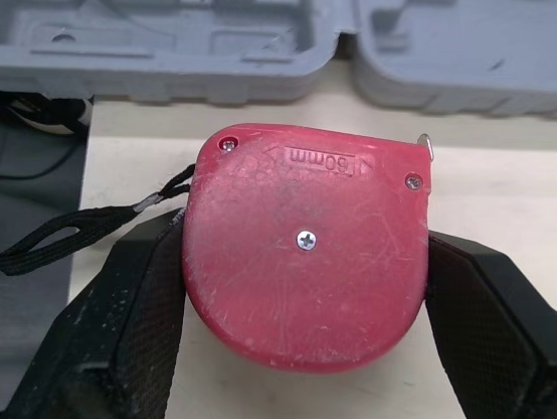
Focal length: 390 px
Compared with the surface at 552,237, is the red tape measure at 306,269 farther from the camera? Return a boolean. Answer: False
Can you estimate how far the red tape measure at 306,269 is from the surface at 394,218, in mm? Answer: 24 millimeters
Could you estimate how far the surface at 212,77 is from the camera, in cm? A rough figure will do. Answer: 11 centimeters
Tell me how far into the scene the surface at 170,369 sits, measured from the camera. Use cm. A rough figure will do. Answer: 8 centimeters
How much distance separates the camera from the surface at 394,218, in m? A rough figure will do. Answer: 0.09 meters
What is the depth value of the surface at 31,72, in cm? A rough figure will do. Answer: 11 centimeters
